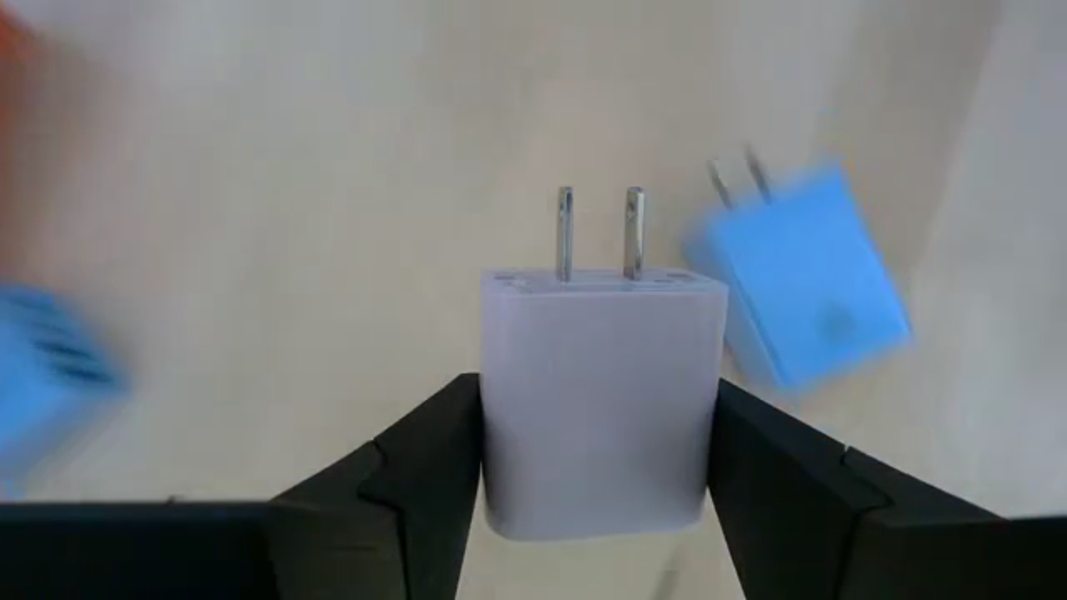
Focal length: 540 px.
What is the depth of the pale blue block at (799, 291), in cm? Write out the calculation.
Physical span ≈ 5.5 cm
Opposite edges: (756, 196), (836, 372)
Span in pixels = √((836 − 756)² + (372 − 196)²) = 193 px
Depth = focal length × physical span ÷ span in pixels = 540 × 5.5 ÷ 193 = 15.4 cm
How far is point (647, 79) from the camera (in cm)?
18.8
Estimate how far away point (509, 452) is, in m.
0.088
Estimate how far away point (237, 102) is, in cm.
18.7
